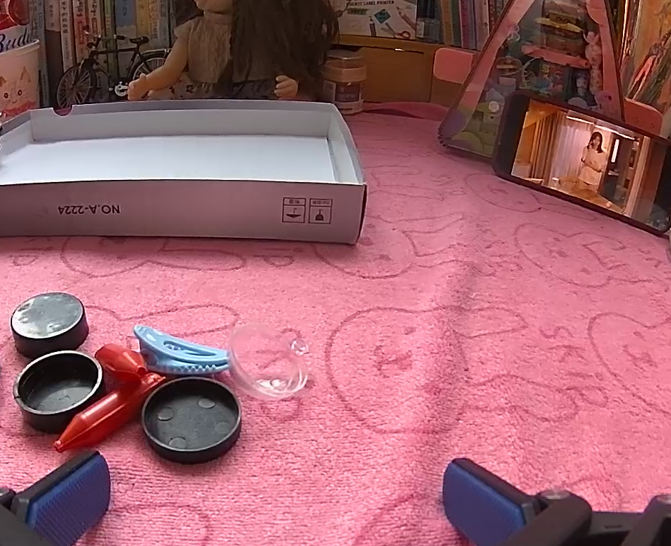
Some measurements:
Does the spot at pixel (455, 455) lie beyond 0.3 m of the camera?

Nope

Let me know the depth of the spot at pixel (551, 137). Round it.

0.42 m

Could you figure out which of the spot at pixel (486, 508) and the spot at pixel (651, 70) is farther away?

The spot at pixel (651, 70)

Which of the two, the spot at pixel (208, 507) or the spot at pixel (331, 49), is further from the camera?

The spot at pixel (331, 49)

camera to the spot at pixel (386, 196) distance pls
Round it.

0.37 m

